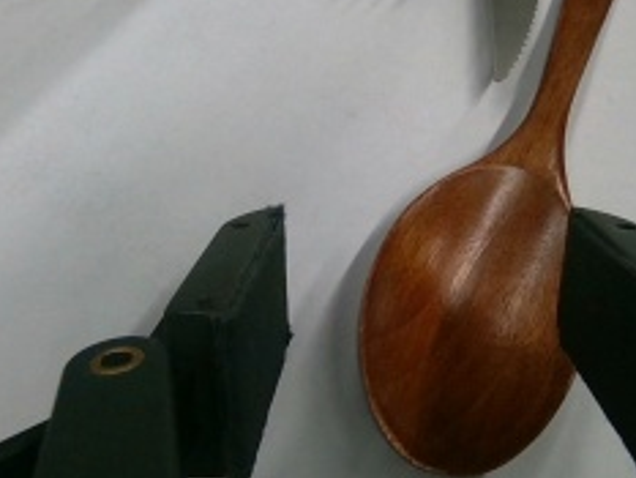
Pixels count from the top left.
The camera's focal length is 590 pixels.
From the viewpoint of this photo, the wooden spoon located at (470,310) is 3.6 inches away.
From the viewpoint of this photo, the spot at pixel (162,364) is 2.6 inches away.
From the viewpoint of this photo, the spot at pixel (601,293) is 3.1 inches away.
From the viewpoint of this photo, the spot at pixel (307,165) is 5.3 inches away.
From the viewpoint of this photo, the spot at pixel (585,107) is 5.8 inches away.
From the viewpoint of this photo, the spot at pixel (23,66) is 5.6 inches away.
